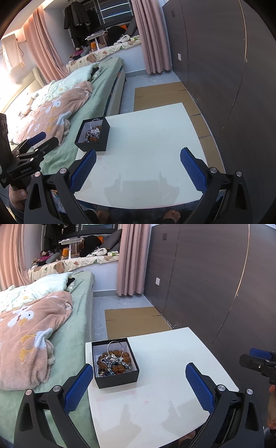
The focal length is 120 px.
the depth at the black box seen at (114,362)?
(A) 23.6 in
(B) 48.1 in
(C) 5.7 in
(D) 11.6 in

(D)

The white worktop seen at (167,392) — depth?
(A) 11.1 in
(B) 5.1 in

(A)

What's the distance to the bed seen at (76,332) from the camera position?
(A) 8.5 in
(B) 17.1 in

(B)

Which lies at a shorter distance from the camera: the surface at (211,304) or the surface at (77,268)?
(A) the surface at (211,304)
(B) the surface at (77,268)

(A)

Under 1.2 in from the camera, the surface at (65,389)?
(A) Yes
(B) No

(B)

